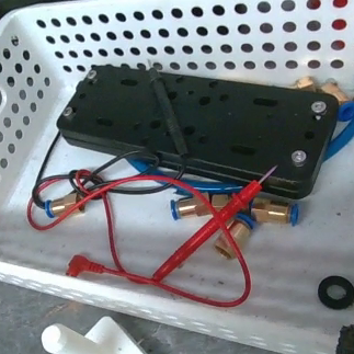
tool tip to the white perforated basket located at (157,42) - 0.27 m
